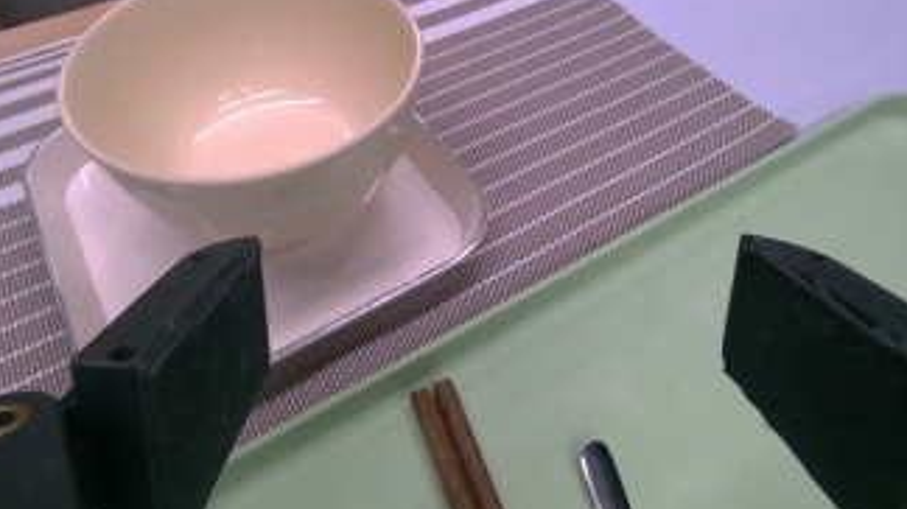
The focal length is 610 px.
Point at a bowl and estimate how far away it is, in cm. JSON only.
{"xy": [236, 88], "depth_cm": 25.8}
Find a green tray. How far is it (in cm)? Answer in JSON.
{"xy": [589, 362], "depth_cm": 20.9}
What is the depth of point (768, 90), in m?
0.302
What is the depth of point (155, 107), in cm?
23.8
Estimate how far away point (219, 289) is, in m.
0.082
